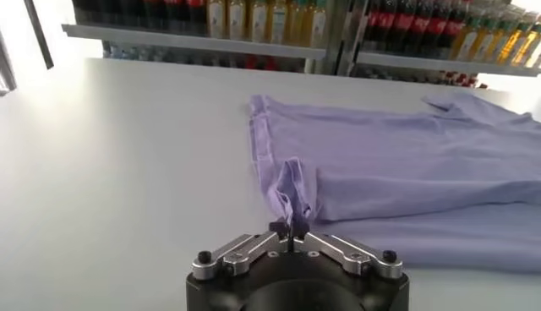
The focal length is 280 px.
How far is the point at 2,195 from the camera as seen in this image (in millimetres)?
221

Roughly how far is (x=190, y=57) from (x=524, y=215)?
1.084 m

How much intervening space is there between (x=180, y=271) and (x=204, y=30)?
90.8 centimetres

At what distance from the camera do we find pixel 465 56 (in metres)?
1.103

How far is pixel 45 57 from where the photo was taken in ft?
2.813

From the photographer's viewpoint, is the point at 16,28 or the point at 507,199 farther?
the point at 16,28

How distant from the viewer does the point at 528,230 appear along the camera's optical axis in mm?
264

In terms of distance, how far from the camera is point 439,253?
236mm

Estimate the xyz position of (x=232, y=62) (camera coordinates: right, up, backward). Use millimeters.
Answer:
(-157, 371, -1084)

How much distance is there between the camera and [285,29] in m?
0.972

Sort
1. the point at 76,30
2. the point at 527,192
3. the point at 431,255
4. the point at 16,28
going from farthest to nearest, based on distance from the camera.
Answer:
the point at 16,28
the point at 76,30
the point at 527,192
the point at 431,255

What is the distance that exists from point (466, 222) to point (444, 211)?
2.1cm

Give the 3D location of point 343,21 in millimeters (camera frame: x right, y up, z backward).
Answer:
(234, 453, -918)

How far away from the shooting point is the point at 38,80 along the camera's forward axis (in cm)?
36.7

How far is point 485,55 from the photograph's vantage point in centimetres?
111.2

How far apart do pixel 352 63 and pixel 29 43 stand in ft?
5.475

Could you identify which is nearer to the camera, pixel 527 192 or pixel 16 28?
pixel 527 192
